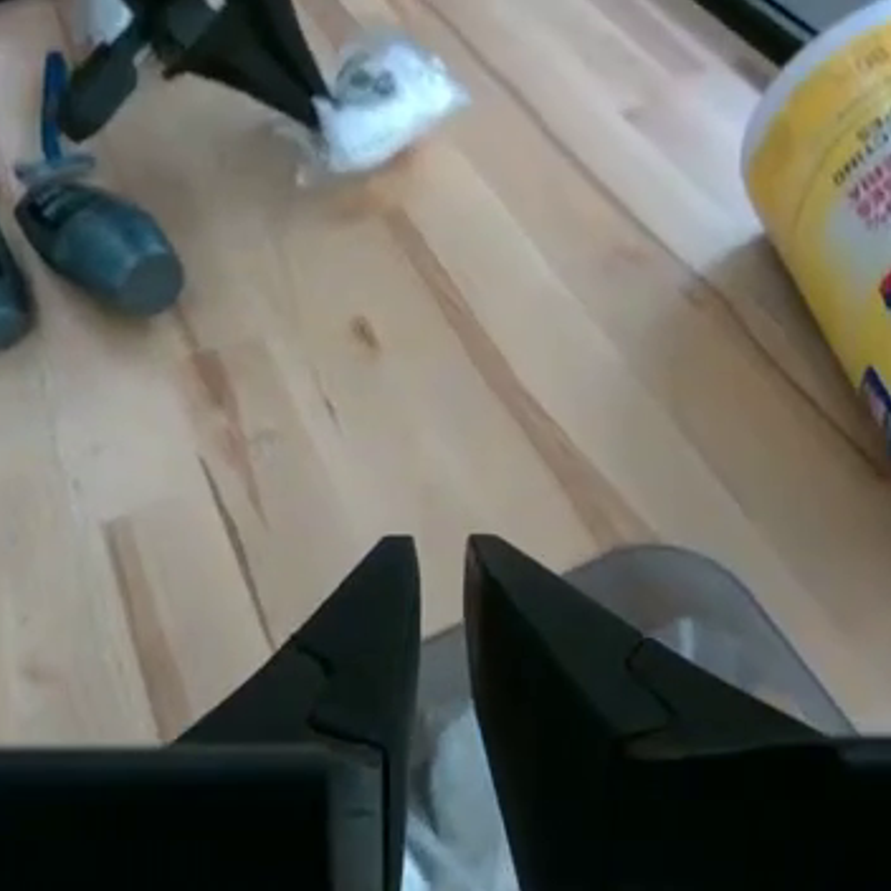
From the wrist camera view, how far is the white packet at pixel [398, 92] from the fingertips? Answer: 13.9 in.
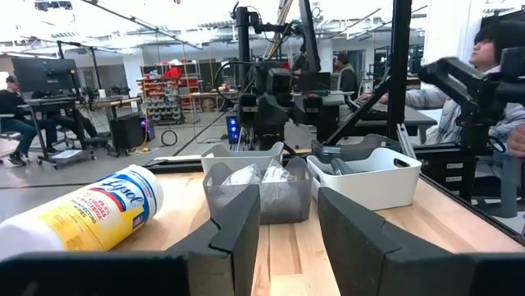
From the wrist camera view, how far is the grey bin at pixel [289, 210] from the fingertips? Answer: 11.5 in.
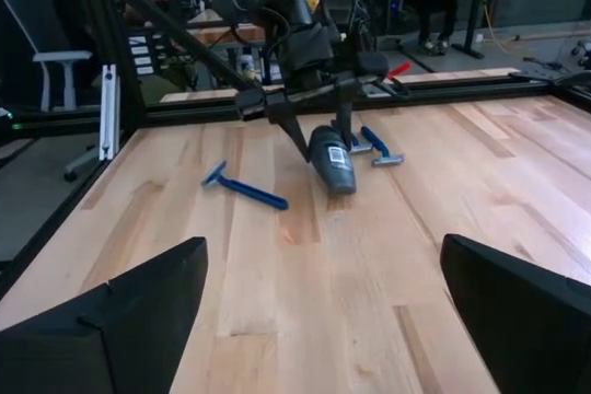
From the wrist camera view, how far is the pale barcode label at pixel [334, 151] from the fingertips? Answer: 11.6 in.
